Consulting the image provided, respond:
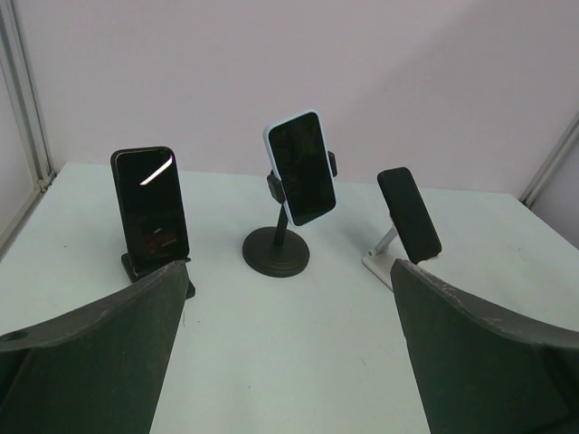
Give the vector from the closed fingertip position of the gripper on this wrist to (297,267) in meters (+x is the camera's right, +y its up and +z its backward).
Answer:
(0.009, -0.057, -0.414)

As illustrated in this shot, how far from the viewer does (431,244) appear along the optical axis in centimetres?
54.6

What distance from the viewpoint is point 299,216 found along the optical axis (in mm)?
475

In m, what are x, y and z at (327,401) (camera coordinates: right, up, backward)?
(0.041, -0.210, -0.405)

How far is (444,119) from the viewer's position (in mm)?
795

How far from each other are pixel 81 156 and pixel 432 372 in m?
0.758

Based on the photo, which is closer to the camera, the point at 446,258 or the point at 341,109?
the point at 446,258

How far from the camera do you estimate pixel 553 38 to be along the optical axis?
72.8cm

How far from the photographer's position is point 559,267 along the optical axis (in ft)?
2.370

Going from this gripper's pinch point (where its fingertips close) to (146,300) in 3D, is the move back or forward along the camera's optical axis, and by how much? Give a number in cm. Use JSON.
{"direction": "back", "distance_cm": 3.8}

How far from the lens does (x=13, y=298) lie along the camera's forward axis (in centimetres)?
43.3

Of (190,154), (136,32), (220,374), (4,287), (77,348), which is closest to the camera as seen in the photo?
(77,348)

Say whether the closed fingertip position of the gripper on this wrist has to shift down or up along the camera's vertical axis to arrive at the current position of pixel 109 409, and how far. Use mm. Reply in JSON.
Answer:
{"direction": "down", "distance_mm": 31}

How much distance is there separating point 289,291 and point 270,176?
185 mm

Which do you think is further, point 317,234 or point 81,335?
point 317,234

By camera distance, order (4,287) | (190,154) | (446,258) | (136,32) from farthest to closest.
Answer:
1. (190,154)
2. (446,258)
3. (136,32)
4. (4,287)

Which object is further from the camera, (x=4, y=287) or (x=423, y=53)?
(x=423, y=53)

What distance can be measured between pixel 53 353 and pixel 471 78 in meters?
0.866

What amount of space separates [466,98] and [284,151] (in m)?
0.553

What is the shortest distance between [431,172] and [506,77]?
9.97 inches

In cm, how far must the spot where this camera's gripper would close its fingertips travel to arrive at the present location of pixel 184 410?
30.6

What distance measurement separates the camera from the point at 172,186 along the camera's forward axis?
0.446m

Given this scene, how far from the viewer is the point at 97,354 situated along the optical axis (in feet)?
0.279

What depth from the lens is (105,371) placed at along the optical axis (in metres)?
0.088

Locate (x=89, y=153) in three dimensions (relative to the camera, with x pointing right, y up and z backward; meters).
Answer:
(-0.398, 0.130, -0.686)

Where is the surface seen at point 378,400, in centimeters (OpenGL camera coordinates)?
(10.2, -21.4, -41.8)

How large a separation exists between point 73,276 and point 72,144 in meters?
0.317
